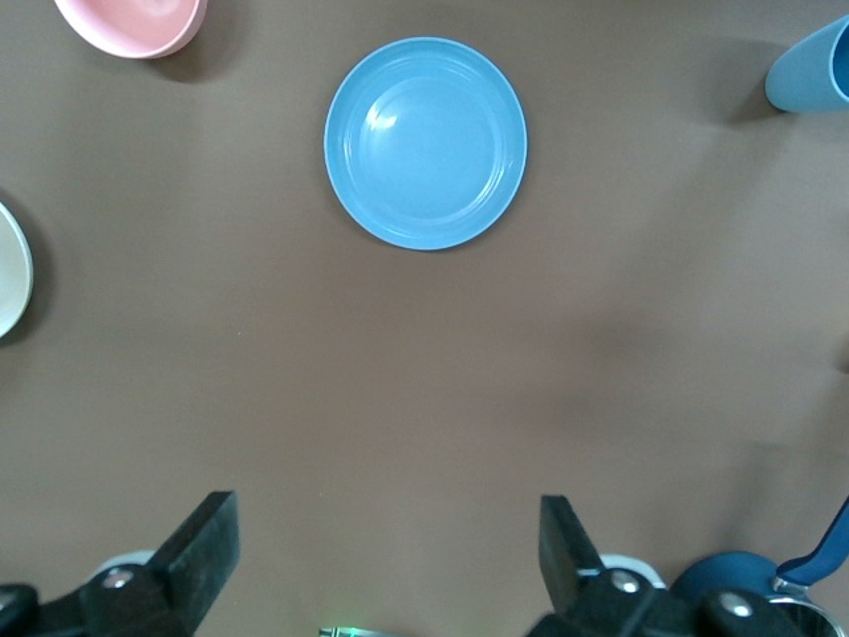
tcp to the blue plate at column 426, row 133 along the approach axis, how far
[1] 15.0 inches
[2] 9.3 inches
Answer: 1
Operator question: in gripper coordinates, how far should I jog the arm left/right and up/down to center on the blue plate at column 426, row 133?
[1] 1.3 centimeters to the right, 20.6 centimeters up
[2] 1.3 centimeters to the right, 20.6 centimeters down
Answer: 1
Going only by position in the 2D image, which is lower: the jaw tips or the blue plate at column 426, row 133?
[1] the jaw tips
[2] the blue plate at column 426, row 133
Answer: 1
